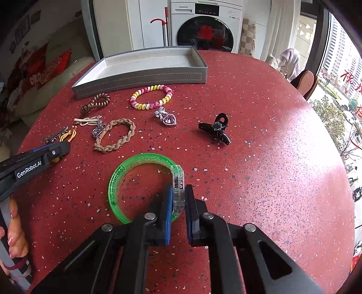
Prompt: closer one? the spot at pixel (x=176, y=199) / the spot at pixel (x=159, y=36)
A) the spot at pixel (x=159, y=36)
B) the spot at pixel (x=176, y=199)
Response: B

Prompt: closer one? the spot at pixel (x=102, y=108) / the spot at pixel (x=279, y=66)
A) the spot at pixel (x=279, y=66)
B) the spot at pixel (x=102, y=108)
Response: B

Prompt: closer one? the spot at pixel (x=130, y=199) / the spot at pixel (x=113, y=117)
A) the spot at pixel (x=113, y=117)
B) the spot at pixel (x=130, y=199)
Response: B

